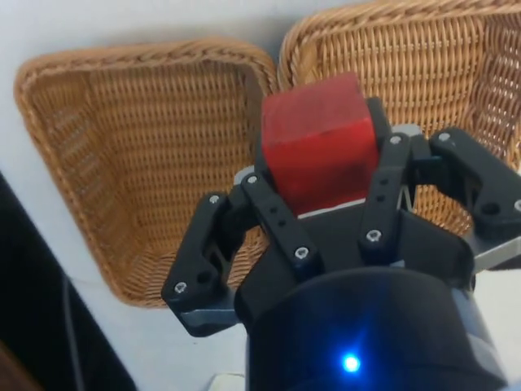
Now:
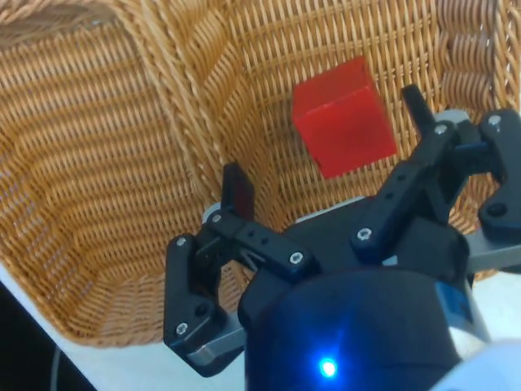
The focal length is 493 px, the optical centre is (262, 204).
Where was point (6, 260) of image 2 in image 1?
[89, 234]
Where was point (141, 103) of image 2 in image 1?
[228, 121]
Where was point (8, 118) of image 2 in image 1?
[108, 117]
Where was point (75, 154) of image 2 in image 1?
[158, 151]
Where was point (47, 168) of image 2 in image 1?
[129, 159]
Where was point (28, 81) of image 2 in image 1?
[136, 92]
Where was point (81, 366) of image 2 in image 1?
[98, 317]
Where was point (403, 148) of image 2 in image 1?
hidden
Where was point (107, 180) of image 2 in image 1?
[179, 174]
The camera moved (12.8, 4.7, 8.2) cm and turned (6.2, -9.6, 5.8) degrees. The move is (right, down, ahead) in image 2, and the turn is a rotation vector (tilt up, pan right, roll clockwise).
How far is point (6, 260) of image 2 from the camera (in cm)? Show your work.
In image 1: (89, 234)
Lens distortion: small
Without the rotation = (89, 234) rotated by (-6.2, 9.6, -5.8) degrees = (182, 299)
Shift in x = 182 − 6 = 176 px
Pixels from centre = 182 − 262 = -80 px
Depth = (focal length × move right − pixels from centre × move ahead) / shift = (493 × 12.8 − (-80) × 8.2) / 176 = (6310.4 − (-656)) / 176 = 6966.4 / 176 = 39.6 cm
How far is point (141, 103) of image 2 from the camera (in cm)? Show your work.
In image 1: (228, 121)
Lens distortion: small
Without the rotation = (228, 121) rotated by (-6.2, 9.6, -5.8) degrees = (305, 175)
Shift in x = 305 − 141 = 164 px
Pixels from centre = 305 − 262 = 43 px
Depth = (focal length × move right − pixels from centre × move ahead) / shift = (493 × 12.8 − 43 × 8.2) / 164 = (6310.4 − 352.6) / 164 = 5957.8 / 164 = 36.3 cm
